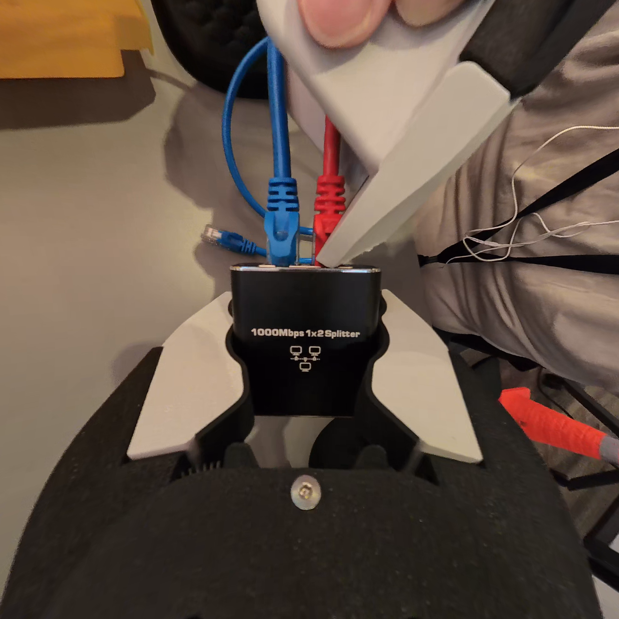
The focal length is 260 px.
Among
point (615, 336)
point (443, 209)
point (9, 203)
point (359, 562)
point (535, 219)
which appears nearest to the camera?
point (359, 562)

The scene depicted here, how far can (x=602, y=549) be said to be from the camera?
98.8 centimetres

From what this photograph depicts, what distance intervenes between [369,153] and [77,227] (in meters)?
0.20

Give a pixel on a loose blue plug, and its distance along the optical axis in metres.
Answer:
(221, 236), 0.195 metres

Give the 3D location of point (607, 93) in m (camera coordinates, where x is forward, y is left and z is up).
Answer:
(0.222, -0.254, 0.185)

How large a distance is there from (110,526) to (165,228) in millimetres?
185

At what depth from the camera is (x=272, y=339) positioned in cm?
9.1

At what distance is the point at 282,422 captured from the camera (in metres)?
0.23

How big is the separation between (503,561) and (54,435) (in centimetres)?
23.4

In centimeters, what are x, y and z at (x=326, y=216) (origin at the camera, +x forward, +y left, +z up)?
(8.9, -0.6, 3.2)

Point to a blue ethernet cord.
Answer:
(280, 207)

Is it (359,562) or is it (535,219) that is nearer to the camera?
(359,562)

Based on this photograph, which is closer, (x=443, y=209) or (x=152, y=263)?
(x=152, y=263)

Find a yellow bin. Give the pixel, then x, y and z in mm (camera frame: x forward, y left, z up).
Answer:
[60,36], at (136, 130, 142)

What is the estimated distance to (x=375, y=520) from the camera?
4.6 centimetres

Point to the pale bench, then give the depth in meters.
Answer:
[83,234], 0.170 meters

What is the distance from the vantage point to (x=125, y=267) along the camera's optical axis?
0.589 ft

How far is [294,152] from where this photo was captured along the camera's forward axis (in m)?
0.23

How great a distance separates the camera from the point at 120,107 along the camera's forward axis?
0.18 m

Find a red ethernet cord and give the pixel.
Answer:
[329, 201]

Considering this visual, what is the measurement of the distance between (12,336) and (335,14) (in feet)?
0.74

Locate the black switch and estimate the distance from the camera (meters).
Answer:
[305,318], 0.089 meters

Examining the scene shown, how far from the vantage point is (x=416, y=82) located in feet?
0.19
